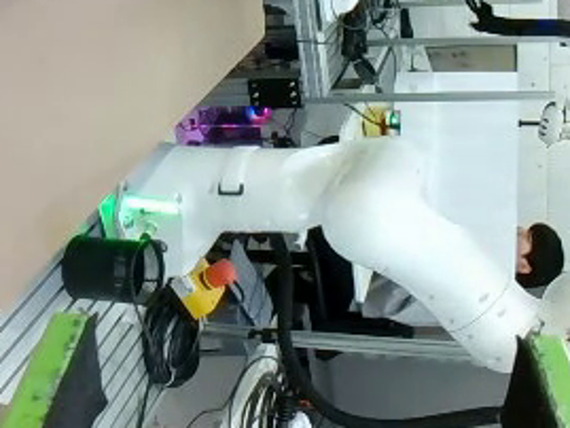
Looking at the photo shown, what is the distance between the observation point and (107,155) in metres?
0.714

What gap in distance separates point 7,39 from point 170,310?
59.3 centimetres

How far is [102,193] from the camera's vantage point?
70.6 centimetres

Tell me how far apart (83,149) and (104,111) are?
0.051 m

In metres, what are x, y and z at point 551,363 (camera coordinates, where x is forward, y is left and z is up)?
(0.123, -0.045, -0.026)

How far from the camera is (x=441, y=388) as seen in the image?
354.5 centimetres

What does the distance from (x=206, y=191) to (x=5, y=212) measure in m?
0.400

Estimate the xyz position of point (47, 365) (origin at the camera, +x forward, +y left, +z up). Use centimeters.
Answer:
(11.9, 3.8, -2.5)

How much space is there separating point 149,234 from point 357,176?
287 millimetres

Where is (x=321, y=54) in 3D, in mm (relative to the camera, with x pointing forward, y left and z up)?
(1980, -96, 416)

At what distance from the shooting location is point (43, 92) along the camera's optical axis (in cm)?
60.6

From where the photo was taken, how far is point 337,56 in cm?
210.3

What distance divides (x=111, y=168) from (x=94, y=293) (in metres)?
0.232

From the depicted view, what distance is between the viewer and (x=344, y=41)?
2.119 m

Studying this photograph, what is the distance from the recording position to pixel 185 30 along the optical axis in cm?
85.4

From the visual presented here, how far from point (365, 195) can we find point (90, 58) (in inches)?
13.43

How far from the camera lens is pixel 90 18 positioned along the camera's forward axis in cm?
66.6

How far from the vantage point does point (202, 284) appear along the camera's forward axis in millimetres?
1103
